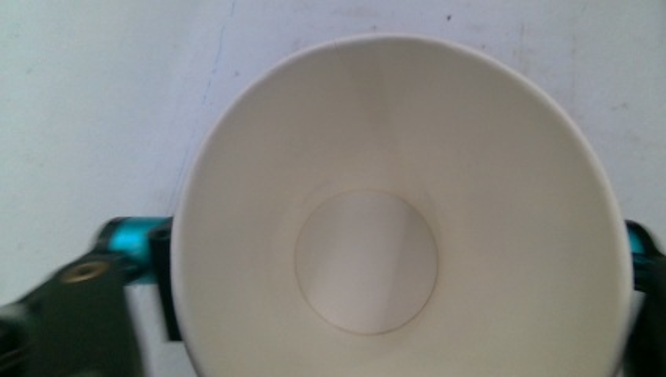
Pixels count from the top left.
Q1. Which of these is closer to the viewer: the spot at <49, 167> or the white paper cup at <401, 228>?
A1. The white paper cup at <401, 228>.

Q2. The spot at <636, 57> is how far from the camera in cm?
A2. Around 14.9 cm.

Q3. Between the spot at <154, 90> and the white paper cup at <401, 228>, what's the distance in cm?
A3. Best guess: 12.5 cm.

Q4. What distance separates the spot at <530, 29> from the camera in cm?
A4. Its depth is about 15.5 cm.

